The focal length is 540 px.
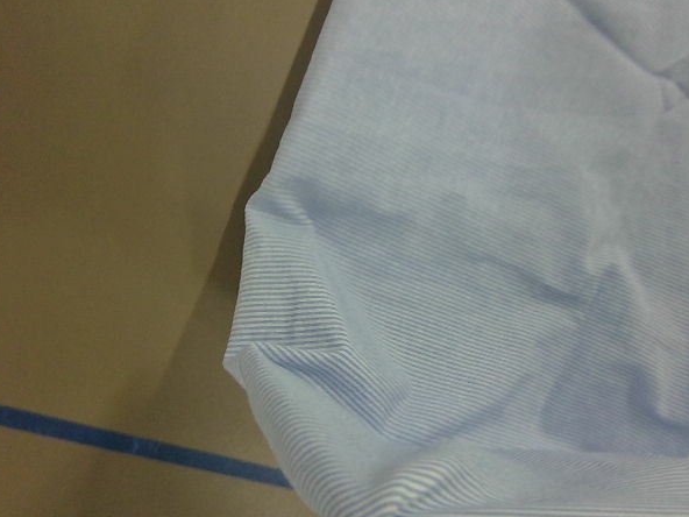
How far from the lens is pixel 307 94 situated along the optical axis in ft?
0.88

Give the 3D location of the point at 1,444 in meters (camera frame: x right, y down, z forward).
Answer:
(-0.162, 0.088, 0.252)

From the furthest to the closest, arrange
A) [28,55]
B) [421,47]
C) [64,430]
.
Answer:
[421,47], [64,430], [28,55]

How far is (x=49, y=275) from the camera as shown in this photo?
0.25 metres

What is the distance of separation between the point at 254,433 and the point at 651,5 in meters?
0.34

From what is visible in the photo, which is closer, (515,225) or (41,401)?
(41,401)

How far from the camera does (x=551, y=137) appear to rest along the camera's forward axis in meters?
0.31

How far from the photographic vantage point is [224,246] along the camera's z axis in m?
0.27

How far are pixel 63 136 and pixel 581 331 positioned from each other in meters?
0.29

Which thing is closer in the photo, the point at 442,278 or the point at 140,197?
the point at 140,197

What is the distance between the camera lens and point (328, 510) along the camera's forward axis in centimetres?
14.6

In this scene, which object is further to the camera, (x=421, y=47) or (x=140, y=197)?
(x=421, y=47)

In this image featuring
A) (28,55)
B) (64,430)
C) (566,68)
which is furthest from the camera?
(566,68)

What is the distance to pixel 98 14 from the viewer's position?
0.24m

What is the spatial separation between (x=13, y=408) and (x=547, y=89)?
0.32 m

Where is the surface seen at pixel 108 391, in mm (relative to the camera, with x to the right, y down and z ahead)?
(-116, 66, 265)

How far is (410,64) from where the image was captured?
0.923 ft

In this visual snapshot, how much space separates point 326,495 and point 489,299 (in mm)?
173

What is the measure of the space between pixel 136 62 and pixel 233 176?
2.66 inches

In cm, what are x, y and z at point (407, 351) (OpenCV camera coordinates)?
(3.2, 4.7, 27.5)

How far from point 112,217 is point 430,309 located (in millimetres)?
163

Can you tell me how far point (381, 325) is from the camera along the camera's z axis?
0.27 m

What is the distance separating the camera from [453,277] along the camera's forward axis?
0.940 feet
